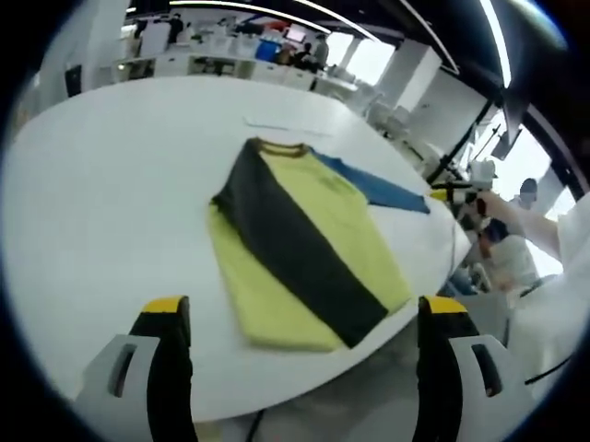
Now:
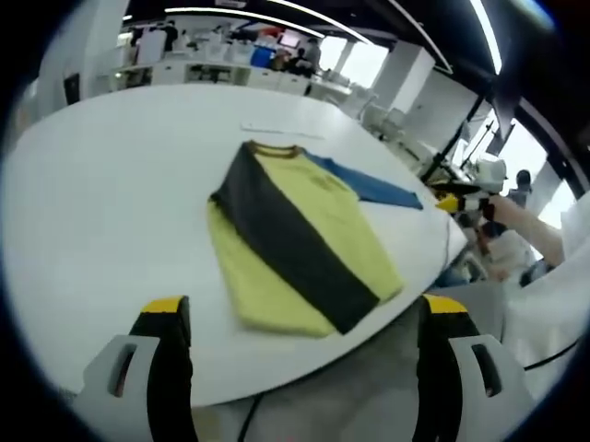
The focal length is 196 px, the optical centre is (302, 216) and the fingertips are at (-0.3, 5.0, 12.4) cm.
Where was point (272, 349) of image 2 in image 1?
[277, 365]
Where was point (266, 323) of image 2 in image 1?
[272, 339]
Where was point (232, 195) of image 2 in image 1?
[236, 197]
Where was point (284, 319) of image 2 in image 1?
[290, 335]
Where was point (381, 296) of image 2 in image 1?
[389, 307]
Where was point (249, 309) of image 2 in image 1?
[254, 325]
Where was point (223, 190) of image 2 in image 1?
[226, 191]
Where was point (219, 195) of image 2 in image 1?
[222, 197]
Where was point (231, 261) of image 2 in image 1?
[234, 270]
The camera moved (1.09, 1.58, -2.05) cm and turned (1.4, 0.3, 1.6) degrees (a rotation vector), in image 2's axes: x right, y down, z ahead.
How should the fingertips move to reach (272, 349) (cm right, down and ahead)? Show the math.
In image 1: (277, 365)
Lens distortion: too large to triangulate
Estimated depth ≈ 18.4 cm
Right of the camera ≈ -3.5 cm
Down from the camera ≈ 15.2 cm
From the fingertips = (right, down, depth) - fingertips = (-3.5, 15.2, 18.4) - (-0.3, 5.0, 12.4) = (-3.2, 10.2, 6.0) cm
Between the fingers? no
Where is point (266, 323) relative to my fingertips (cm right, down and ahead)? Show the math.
In image 1: (272, 339)
Lens distortion: too large to triangulate
Estimated depth ≈ 19.7 cm
Right of the camera ≈ -4.1 cm
Down from the camera ≈ 12.3 cm
From the fingertips = (right, down, depth) - fingertips = (-4.1, 12.3, 19.7) - (-0.3, 5.0, 12.4) = (-3.8, 7.3, 7.3) cm
Between the fingers? no
